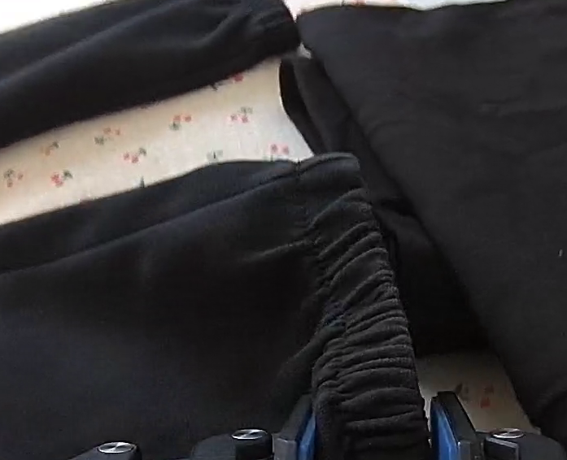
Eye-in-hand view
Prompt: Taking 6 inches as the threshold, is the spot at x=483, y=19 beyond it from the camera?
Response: Yes.

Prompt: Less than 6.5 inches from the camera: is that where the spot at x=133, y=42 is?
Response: No.

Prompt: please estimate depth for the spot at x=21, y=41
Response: Around 15.4 inches.

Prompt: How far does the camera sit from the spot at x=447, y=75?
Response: Around 10.9 inches.

